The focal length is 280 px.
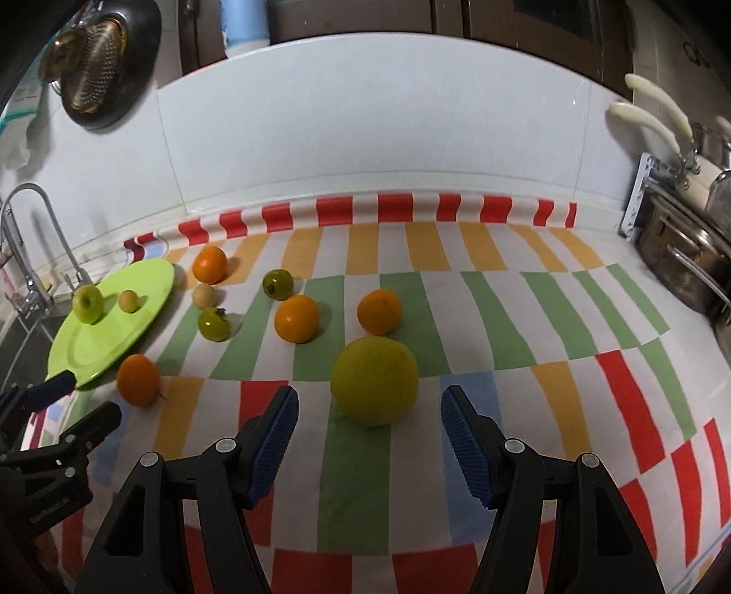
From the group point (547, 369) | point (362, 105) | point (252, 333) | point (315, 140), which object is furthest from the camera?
point (315, 140)

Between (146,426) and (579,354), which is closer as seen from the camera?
(146,426)

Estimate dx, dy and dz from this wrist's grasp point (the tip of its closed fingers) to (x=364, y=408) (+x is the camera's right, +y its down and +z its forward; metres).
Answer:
(-0.004, 0.011, 0.007)

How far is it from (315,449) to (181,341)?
16.1 cm

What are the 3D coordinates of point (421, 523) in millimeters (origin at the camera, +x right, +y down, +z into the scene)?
(26, 107, 114)

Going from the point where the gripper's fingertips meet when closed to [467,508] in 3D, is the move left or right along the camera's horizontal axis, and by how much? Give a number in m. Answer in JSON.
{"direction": "right", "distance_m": 0.051}

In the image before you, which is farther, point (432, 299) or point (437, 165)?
point (437, 165)

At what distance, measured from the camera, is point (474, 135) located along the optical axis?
0.919 ft

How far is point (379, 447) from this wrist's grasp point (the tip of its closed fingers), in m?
0.044

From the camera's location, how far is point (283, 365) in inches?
7.59

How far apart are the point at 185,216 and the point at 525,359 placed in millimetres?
448

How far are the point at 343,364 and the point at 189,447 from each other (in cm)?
12.3

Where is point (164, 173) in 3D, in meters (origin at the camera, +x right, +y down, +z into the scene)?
(-0.293, -0.201, 0.285)

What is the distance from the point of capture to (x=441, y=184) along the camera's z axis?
32.4cm

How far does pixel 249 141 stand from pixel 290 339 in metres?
0.262

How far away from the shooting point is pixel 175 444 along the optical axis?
0.471 ft

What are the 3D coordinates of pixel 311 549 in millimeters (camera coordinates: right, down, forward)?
(-30, 120, 104)

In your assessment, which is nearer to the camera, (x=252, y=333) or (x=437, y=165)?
(x=252, y=333)

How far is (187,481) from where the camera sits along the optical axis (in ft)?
0.187

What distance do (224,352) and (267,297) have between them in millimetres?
69

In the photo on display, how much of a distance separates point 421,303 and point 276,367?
0.126m

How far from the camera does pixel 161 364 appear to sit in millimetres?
193

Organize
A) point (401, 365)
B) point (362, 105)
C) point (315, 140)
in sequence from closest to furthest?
point (401, 365) < point (362, 105) < point (315, 140)

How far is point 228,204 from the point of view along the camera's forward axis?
333 millimetres

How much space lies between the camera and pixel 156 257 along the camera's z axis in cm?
34.2

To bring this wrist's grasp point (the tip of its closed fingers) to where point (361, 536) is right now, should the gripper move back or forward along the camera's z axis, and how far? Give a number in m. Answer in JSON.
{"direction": "back", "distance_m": 0.019}

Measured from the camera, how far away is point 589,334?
194 mm
